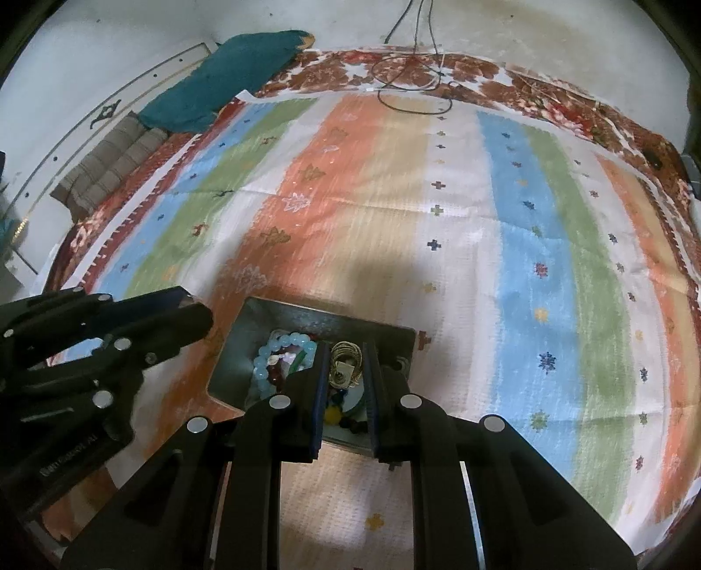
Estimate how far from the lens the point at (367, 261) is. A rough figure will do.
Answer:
29 cm
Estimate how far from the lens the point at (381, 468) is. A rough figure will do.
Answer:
18 cm
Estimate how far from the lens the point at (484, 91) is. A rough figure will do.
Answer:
52 cm
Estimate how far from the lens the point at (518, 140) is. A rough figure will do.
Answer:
40 cm
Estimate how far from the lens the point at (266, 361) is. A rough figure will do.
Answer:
23 cm
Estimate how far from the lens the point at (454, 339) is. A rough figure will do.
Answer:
23 cm
